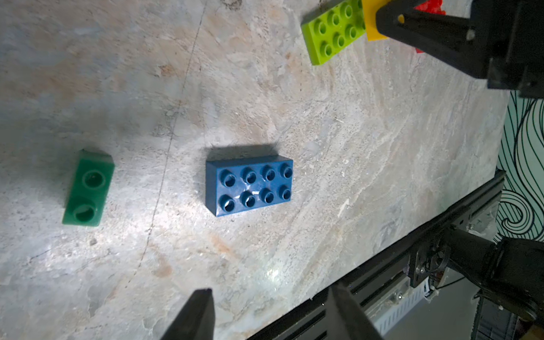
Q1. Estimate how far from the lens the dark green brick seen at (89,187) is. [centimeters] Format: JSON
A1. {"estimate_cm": 12.0}

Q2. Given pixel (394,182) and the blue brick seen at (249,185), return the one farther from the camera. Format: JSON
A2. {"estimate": "pixel (394,182)"}

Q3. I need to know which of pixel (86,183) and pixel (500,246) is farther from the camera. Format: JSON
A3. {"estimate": "pixel (500,246)"}

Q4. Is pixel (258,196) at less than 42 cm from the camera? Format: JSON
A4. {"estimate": true}

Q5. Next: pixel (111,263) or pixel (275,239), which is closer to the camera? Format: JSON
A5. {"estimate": "pixel (111,263)"}

